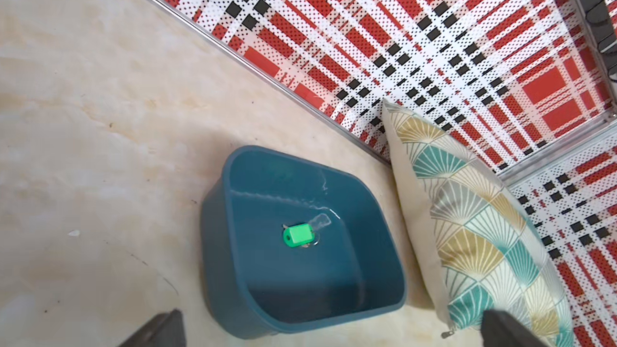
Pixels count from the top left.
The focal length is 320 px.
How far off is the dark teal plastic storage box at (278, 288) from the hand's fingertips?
26.0cm
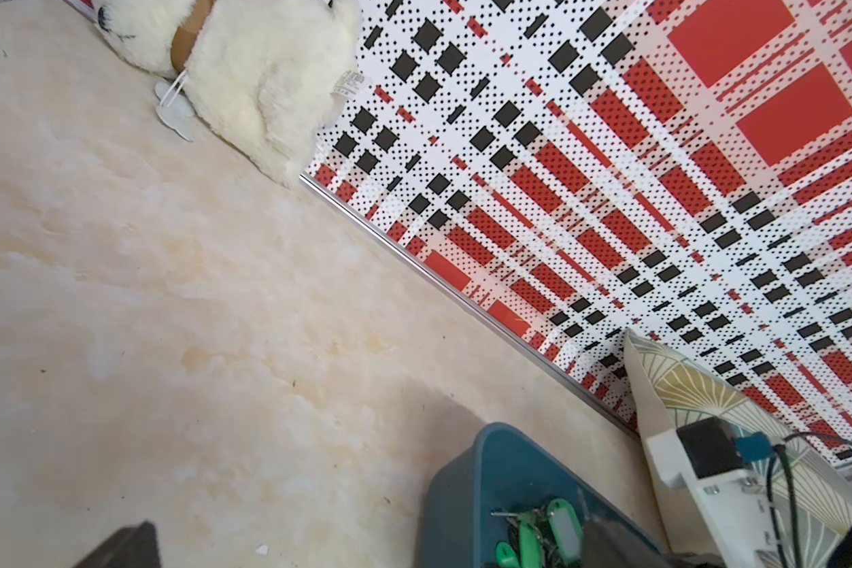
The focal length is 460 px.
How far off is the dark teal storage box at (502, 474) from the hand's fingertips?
31.1cm
